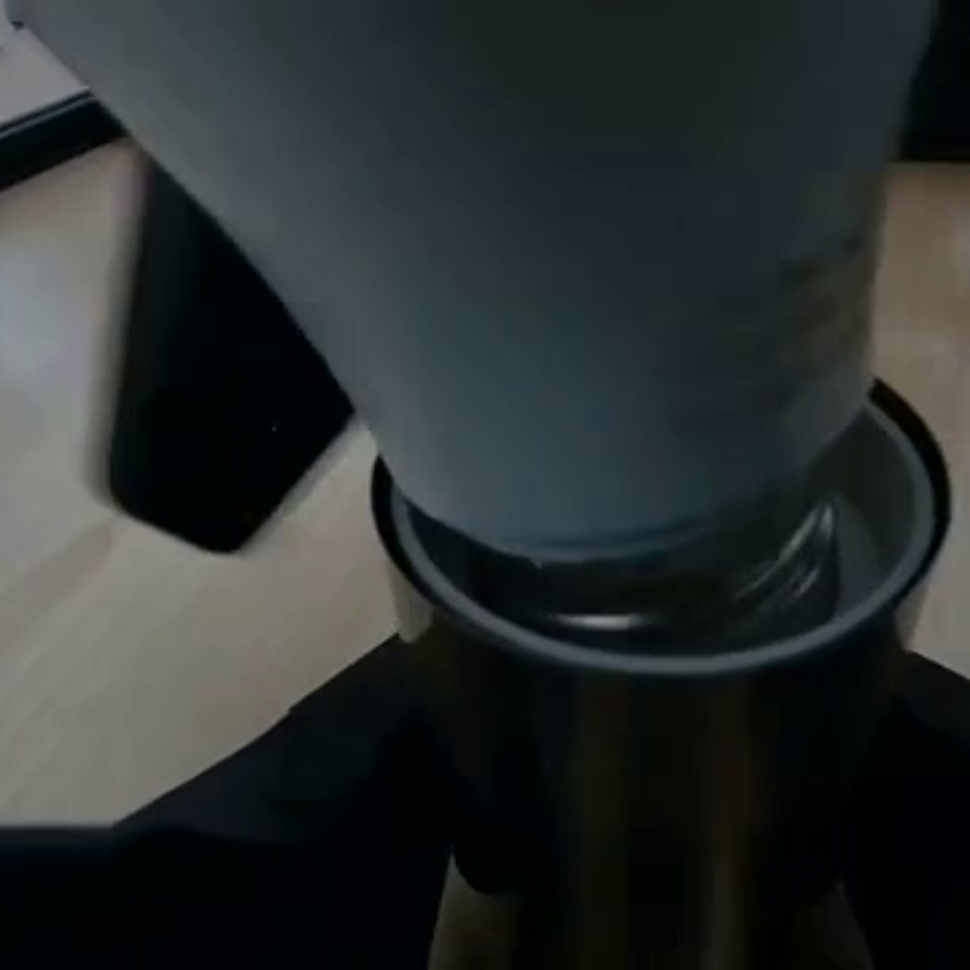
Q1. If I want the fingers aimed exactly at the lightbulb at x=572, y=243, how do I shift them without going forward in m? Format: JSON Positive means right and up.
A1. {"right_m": -0.009, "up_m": 0.052}

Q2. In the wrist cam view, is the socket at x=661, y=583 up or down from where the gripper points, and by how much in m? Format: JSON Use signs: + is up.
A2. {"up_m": 0.028}

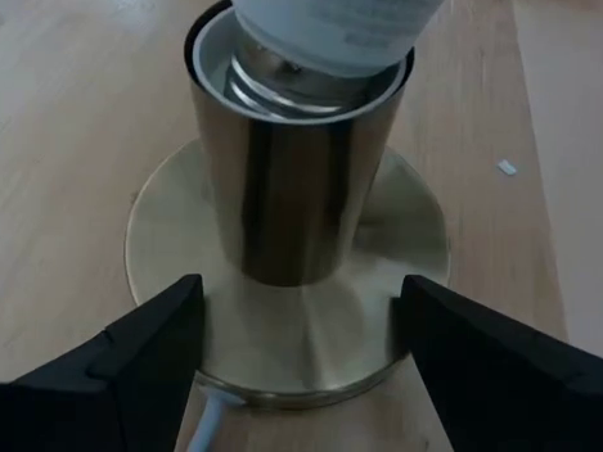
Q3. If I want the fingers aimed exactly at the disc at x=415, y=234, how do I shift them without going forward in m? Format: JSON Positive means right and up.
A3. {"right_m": 0.037, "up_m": 0.008}

